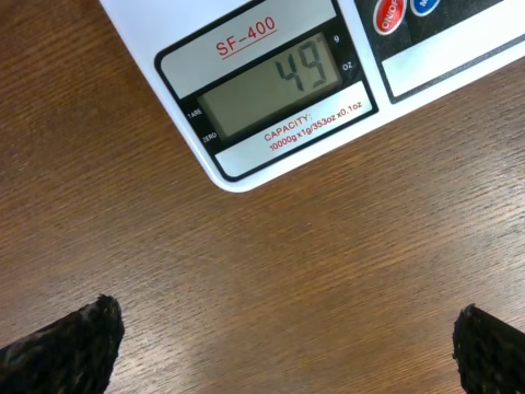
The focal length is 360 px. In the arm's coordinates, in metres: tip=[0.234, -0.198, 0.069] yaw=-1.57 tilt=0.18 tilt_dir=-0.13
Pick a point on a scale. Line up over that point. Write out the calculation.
Scale: at (280, 76)
Where the gripper would land: (290, 222)
Offset right in the image ≈ -0.004 m
Offset up in the image ≈ 0.066 m
Image right, in the arm's axes = (cos(yaw), sin(yaw)) = (cos(-1.57), sin(-1.57)) = (0.001, -1.000)
Image up, in the arm's axes = (-sin(yaw), cos(yaw)) = (1.000, 0.001)
Move = offset right * image right + offset up * image up = -0.004 * (0.001, -1.000) + 0.066 * (1.000, 0.001) = (0.066, 0.004) m
Target = tip + move = (0.234, -0.198) + (0.066, 0.004) = (0.300, -0.194) m
Length of the move = sqrt(0.066^2 + 0.004^2) = 0.066 m
Lined up before the move (within 0.02 m)? 0.066 >= 0.02, so no
